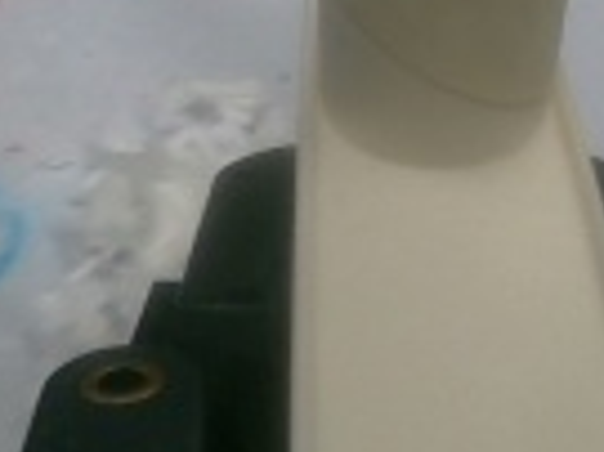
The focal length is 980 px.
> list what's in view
beige flat part with a rounded piece, black part with a brass-rimmed hole, pale surface with whitish patches, bit of blue marking
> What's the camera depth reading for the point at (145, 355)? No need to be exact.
8 centimeters.
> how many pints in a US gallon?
8 pints
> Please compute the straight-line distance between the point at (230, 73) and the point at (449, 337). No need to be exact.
23 centimeters.
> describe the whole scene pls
A beige, flat part with a rounded piece at its top fills much of the right side, with a black part showing beside it that has a brass-colored ring around a hole. Behind them is a pale, bluish-grey surface with rough whitish patches and part of a blue marking at the left edge. The image is soft and low-res, so fine detail is hard to make out.
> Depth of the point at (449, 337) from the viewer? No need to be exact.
8 centimeters.
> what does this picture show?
A blurry close-up of a beige flat part and a black part with a brass-rimmed hole, over a pale surface with whitish patches.
